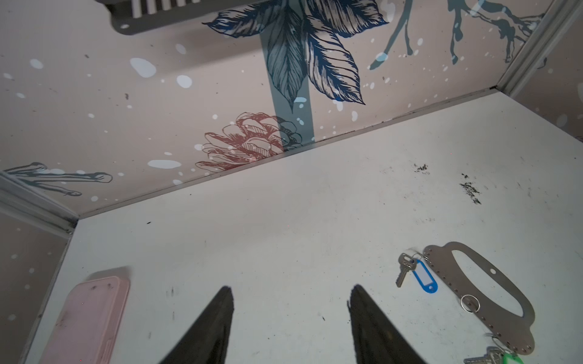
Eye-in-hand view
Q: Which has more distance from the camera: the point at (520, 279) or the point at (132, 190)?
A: The point at (132, 190)
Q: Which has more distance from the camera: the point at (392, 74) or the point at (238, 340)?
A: The point at (392, 74)
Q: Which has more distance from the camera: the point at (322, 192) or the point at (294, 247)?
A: The point at (322, 192)
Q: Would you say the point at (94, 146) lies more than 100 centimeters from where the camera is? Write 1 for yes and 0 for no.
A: 0
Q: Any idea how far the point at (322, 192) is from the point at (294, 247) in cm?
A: 13 centimeters
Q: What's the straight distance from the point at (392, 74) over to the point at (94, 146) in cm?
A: 66 centimeters
